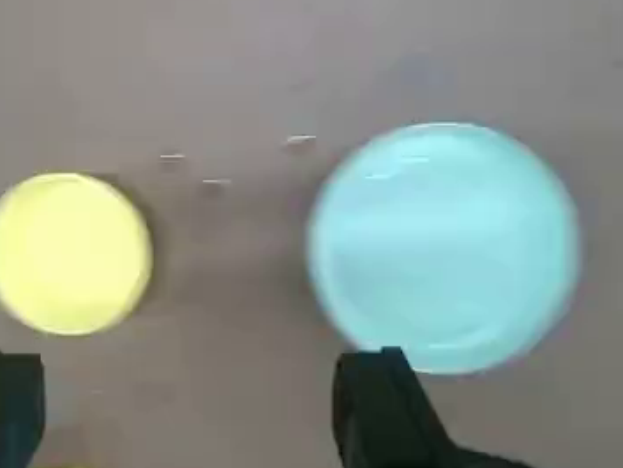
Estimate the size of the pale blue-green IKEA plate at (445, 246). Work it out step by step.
Actual span ~ 19.3 cm
Edges: (307, 248), (579, 248)
Span in pixels = 579 - 307 = 272 px
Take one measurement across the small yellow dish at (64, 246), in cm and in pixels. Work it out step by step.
Actual span ~ 11.7 cm
Edges: (66, 173), (66, 334)
Span in pixels = 334 - 173 = 161 px
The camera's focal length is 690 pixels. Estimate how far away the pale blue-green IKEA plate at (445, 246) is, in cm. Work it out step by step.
Depth = focal length * actual span / span in pixels = 690 * 19.3 / 272 = 49.0 cm
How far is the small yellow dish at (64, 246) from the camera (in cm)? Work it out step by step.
Depth = focal length * actual span / span in pixels = 690 * 11.7 / 161 = 50.1 cm
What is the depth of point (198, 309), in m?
0.529
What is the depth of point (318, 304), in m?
0.519
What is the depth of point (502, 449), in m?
0.512
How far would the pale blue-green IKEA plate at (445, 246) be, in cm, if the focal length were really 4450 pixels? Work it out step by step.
Depth = focal length * actual span / span in pixels = 4450 * 19.3 / 272 = 315.8 cm
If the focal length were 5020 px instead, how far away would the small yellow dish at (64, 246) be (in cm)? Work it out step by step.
Depth = focal length * actual span / span in pixels = 5020 * 11.7 / 161 = 364.8 cm
